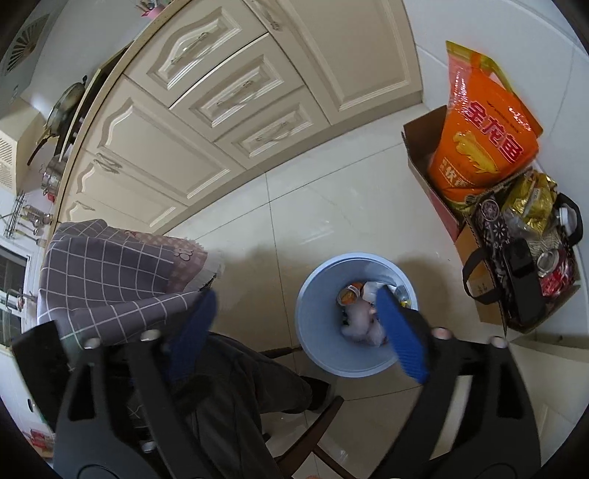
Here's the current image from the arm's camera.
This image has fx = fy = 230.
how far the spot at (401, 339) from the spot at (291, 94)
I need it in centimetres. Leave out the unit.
76.2
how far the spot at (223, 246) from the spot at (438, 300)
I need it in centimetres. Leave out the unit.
88.0
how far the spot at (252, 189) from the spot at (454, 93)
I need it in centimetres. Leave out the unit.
88.5
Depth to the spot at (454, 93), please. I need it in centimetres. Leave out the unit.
36.0
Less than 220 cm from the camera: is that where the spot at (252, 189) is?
yes
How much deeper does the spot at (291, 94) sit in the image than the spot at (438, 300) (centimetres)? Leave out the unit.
13.0
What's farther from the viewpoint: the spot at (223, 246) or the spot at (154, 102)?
spot at (223, 246)
